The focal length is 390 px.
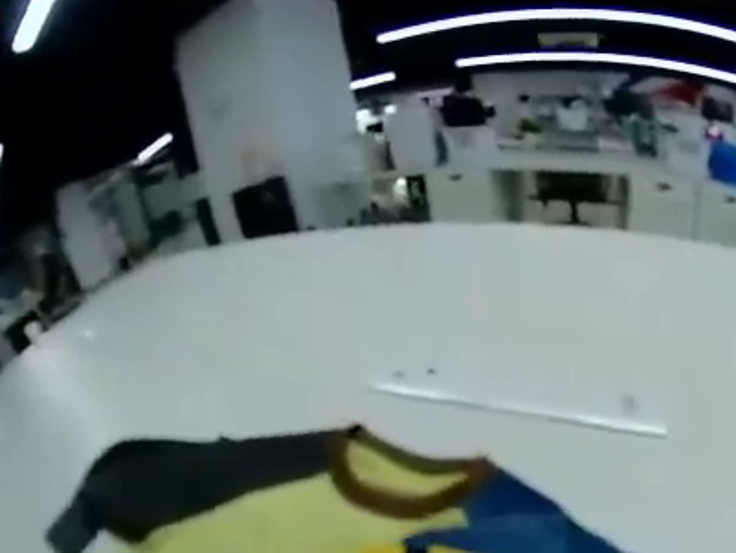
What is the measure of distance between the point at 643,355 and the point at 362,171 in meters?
2.367

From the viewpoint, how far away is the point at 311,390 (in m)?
0.410

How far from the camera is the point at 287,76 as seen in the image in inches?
100.42

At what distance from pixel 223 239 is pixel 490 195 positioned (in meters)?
2.190

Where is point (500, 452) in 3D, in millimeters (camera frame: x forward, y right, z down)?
(270, 105, 138)

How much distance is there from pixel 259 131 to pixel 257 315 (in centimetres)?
233.6

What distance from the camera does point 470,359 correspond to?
401mm

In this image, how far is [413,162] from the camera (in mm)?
2315

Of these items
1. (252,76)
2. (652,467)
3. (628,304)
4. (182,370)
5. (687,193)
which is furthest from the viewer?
(252,76)

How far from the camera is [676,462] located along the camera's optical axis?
204 millimetres

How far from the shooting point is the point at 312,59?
2743 millimetres

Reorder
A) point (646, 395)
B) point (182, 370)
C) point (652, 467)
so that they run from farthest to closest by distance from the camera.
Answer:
point (182, 370) > point (646, 395) > point (652, 467)

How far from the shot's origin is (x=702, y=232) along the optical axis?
1.499 metres

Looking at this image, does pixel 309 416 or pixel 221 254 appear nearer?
pixel 309 416

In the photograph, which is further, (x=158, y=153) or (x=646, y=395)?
(x=158, y=153)

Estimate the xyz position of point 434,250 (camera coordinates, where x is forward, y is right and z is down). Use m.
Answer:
(0.771, 0.131, -0.054)

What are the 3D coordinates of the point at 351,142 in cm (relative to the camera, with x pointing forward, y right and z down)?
(250.9, -12.5, -91.7)

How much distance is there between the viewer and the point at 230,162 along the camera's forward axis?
9.208 feet

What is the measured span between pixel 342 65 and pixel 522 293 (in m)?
3.187

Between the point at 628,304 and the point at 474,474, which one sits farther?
the point at 628,304

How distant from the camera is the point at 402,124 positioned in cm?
224.8

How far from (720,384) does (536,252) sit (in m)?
0.436

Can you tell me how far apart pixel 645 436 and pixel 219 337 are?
0.612 meters
